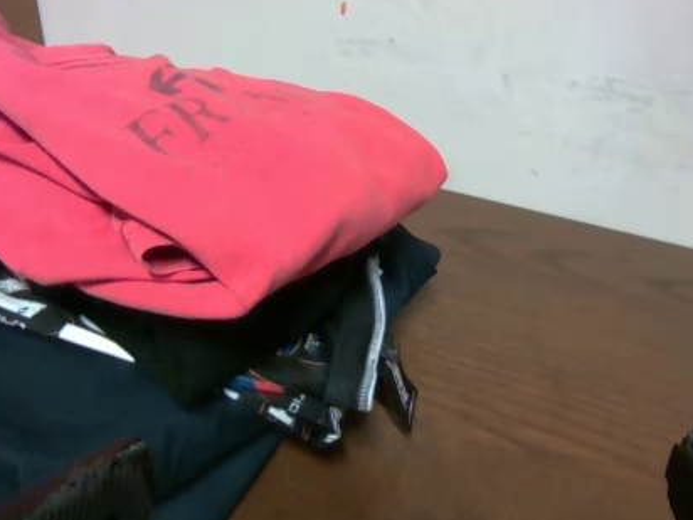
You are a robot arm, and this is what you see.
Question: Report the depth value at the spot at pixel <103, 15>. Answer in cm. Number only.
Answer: 66.0

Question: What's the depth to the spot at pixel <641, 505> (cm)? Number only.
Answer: 28.0

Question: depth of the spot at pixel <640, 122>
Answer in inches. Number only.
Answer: 20.2

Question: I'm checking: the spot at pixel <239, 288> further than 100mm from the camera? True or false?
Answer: true

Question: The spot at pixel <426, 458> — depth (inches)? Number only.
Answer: 11.8

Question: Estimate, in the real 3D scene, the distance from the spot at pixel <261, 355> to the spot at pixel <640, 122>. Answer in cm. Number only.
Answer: 46.1

